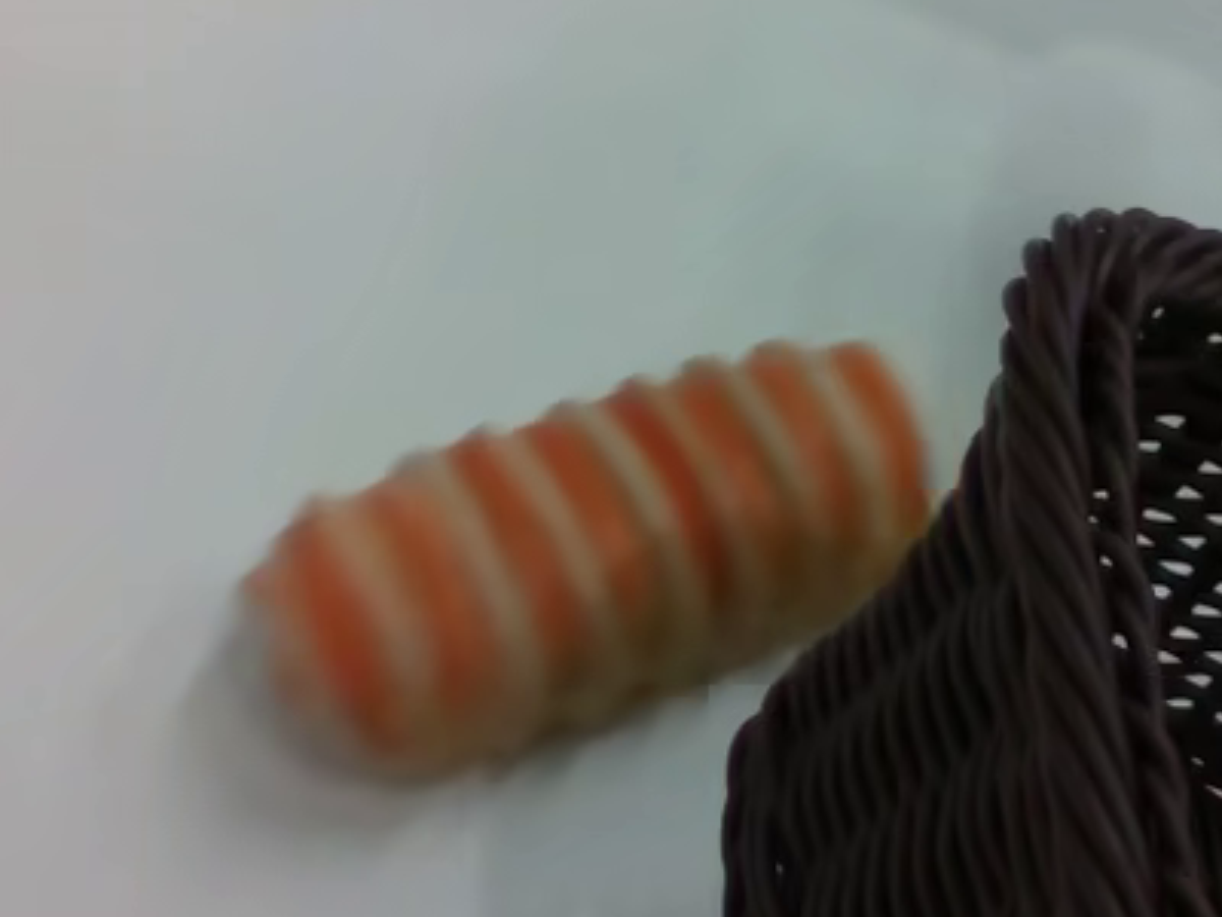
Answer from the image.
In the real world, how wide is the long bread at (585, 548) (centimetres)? Just about 7.0cm.
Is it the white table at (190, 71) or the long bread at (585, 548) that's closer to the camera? The long bread is closest.
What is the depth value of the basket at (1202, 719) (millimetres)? Estimated at 380mm.
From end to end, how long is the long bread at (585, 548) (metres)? Around 0.154m, longest side.
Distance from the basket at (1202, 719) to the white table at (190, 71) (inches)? That's roughly 12.3in.
